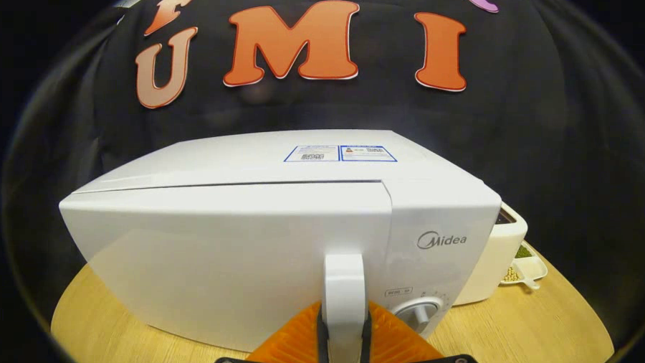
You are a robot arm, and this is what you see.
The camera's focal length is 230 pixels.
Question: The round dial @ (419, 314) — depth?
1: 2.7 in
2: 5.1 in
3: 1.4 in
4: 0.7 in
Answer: 2

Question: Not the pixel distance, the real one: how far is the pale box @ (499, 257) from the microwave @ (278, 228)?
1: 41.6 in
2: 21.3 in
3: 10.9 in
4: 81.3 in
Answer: 3

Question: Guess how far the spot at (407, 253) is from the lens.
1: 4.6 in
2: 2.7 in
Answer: 1

